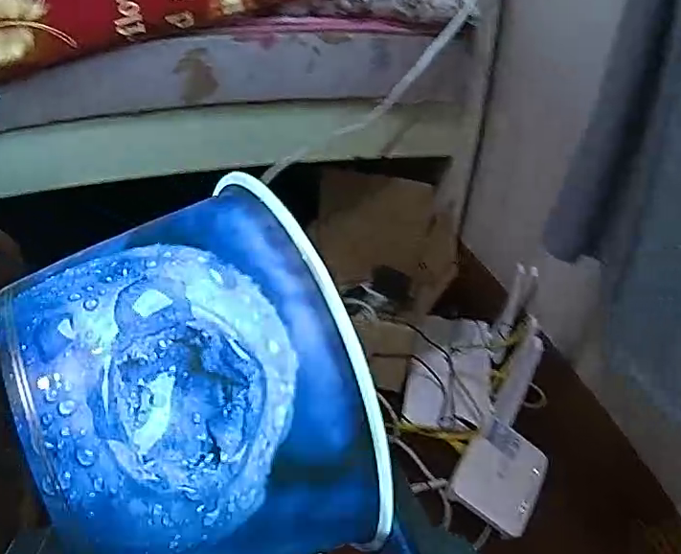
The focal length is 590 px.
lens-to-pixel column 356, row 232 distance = 40.1 inches
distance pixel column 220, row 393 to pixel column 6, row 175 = 30.6 inches
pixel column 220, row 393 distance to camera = 3.2 inches
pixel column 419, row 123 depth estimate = 36.0 inches
